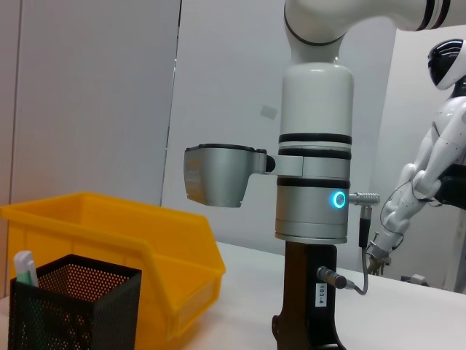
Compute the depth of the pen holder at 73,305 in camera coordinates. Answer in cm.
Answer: around 31.2 cm
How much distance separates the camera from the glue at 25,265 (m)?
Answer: around 0.329 m
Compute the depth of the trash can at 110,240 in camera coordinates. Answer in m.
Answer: around 0.429 m
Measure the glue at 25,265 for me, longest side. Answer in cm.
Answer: around 2.6 cm
